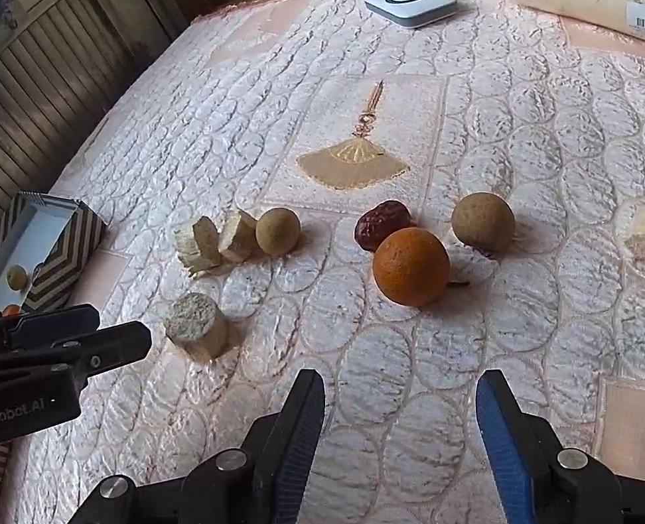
Operator: How far back from the lens is pixel <223, 116>? (in millimeters)
Robot: roughly 333 mm
Operator: Which is farther away in this picture, pixel <523, 338> or pixel <306, 167>?
Robot: pixel <306, 167>
Operator: How much more distant than pixel <628, 306> is pixel <441, 197>? (in millimeters)
Robot: roughly 67 mm
Operator: i need the depth for pixel <630, 50>
(in millimeters)
Robot: roughly 212 mm
Operator: How far is pixel <586, 54> from where the picture was taken? (in millimeters)
Robot: roughly 226 mm
